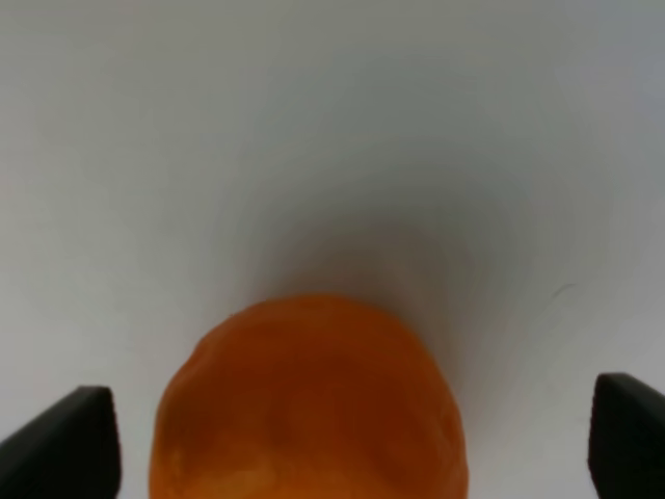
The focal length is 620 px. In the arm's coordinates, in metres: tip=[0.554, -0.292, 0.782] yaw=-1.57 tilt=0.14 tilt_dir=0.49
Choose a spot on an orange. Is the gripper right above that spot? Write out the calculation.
Orange: pixel (306, 405)
Spot straight below the gripper: (355, 414)
Error right in the picture ≈ -0.009 m
Error up in the picture ≈ 0.003 m
Picture right, in the arm's axes = (cos(yaw), sin(yaw)) = (cos(-1.57), sin(-1.57)) = (0.001, -1.000)
Picture up, in the arm's axes = (-sin(yaw), cos(yaw)) = (1.000, 0.001)
Move = error right × picture right + error up × picture up = -0.009 × (0.001, -1.000) + 0.003 × (1.000, 0.001) = (0.003, 0.009) m
New position = tip + move = (0.554, -0.292) + (0.003, 0.009) = (0.557, -0.283) m
Distance to move = √(0.003² + 0.009²) = 0.009 m
Lined up (within 0.02 m)? 0.009 < 0.02, so yes
